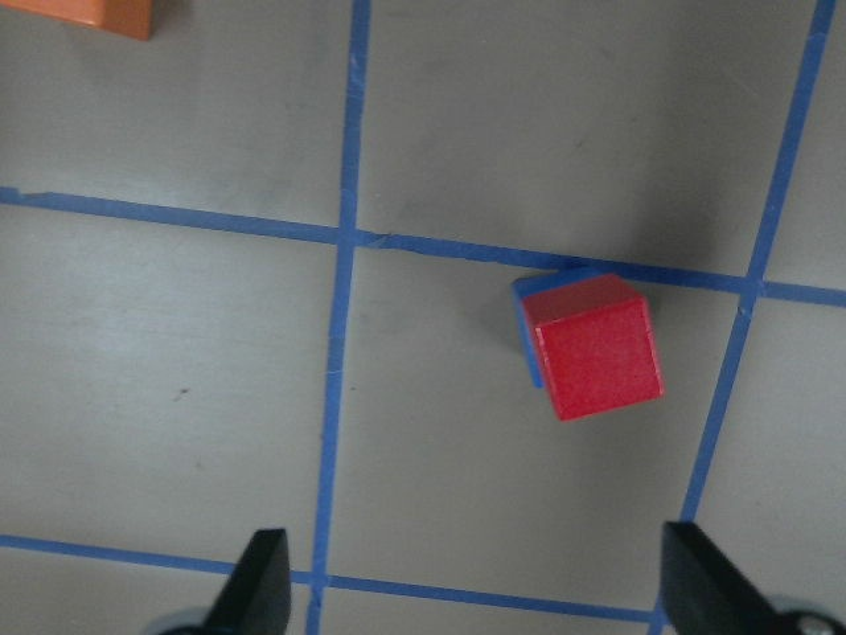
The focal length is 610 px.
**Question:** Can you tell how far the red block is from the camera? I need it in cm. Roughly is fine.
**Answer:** Close to 27 cm.

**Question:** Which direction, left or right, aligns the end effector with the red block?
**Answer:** Should be right.

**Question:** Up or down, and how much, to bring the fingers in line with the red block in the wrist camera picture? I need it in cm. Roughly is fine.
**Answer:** Offset is 4 cm up.

